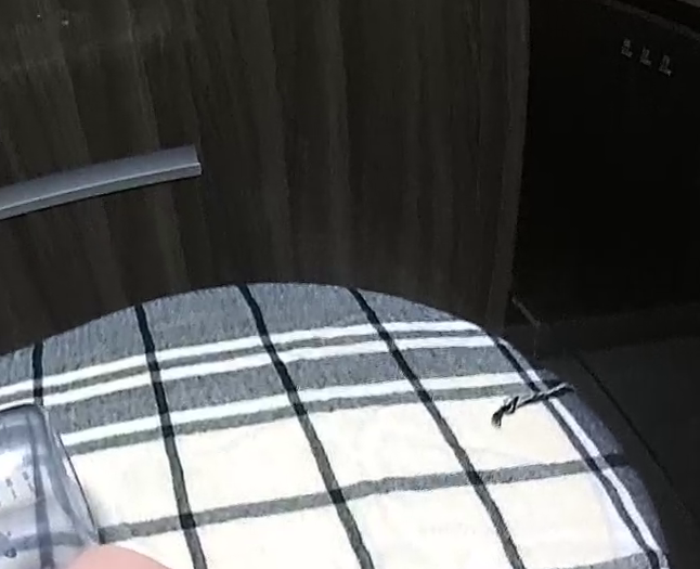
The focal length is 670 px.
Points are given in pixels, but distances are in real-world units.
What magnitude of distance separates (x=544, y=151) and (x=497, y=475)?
597mm

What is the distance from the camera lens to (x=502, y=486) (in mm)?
272

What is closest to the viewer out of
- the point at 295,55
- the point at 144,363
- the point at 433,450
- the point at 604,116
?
the point at 433,450

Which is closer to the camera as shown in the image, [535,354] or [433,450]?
[433,450]

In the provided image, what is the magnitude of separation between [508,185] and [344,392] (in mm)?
637

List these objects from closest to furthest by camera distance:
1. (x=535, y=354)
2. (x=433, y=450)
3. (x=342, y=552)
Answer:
(x=342, y=552)
(x=433, y=450)
(x=535, y=354)

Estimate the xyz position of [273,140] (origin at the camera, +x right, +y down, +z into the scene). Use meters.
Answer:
(-0.081, -0.171, 0.776)

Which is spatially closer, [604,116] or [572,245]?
[604,116]

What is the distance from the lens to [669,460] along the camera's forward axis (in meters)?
0.641

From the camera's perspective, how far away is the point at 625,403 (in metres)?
0.716

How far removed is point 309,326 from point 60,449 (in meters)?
0.174

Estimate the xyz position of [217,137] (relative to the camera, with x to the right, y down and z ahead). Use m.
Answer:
(-0.142, -0.173, 0.752)

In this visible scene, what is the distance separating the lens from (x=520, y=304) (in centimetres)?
93.2

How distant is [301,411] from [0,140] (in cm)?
54.7

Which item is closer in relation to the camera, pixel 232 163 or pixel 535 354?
pixel 232 163

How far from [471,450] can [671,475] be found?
0.470 m

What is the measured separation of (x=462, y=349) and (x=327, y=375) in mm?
74

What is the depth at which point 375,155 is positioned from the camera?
826 mm

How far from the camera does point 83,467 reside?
0.894 ft

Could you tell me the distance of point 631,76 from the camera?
0.606 metres

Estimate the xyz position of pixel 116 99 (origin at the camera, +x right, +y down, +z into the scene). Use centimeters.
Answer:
(-23.7, -21.5, 68.9)

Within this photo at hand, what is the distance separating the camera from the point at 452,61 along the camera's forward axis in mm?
790

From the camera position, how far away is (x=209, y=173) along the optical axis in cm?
77.0
